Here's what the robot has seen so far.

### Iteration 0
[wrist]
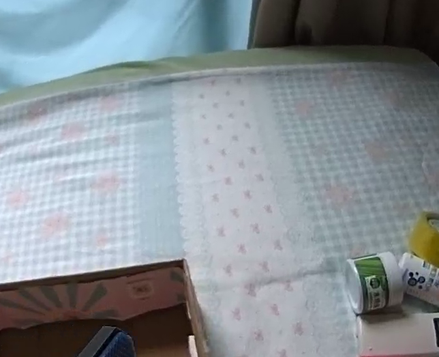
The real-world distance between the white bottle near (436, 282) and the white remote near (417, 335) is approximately 71 mm.
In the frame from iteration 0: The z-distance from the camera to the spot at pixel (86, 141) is 727 mm.

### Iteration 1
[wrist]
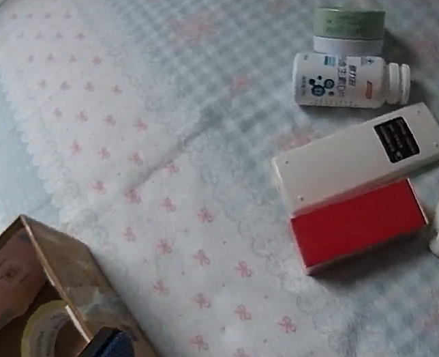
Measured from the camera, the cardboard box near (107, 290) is 364 mm away.
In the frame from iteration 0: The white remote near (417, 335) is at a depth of 435 mm.
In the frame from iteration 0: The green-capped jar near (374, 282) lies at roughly 446 mm from the camera.
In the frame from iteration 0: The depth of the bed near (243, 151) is 679 mm.
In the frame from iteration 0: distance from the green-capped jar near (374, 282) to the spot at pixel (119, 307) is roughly 303 mm
